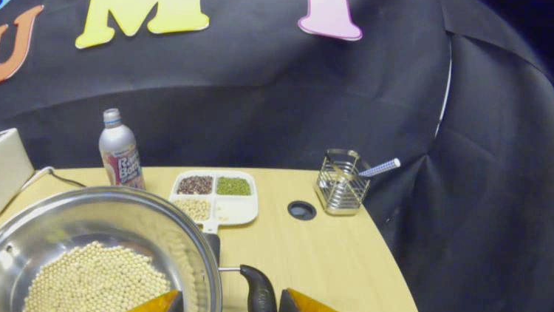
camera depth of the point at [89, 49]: 416 mm
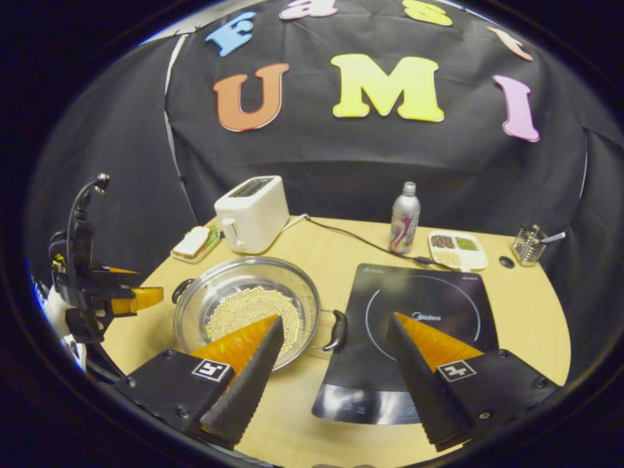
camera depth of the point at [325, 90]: 538 mm
